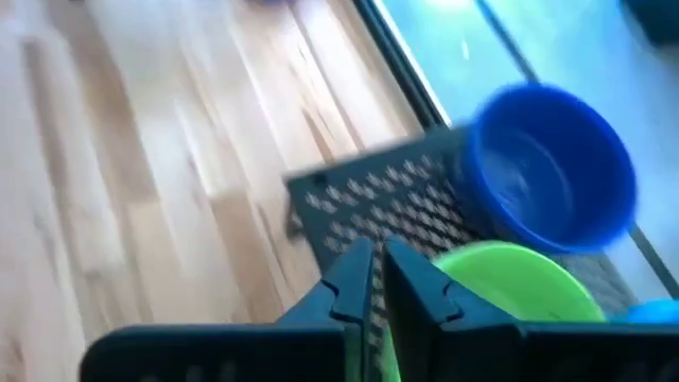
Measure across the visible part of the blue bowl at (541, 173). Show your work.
Real size ≈ 12.2 cm
Opposite edges: (465, 142), (635, 199)
Apparent size = sqrt((635 - 465)^2 + (199 - 142)^2) = 179 px
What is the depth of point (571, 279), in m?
0.195
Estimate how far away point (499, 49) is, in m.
1.796
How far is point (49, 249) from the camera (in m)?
0.308
